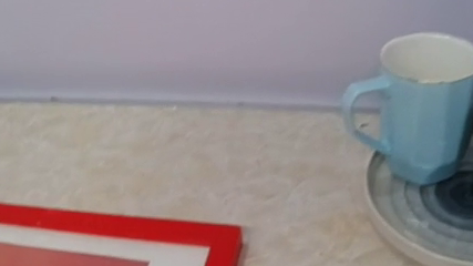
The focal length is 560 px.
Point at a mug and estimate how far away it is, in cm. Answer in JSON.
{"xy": [429, 82], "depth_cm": 40.9}
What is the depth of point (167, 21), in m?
0.597
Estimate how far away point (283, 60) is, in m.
0.602
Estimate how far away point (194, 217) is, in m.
0.488
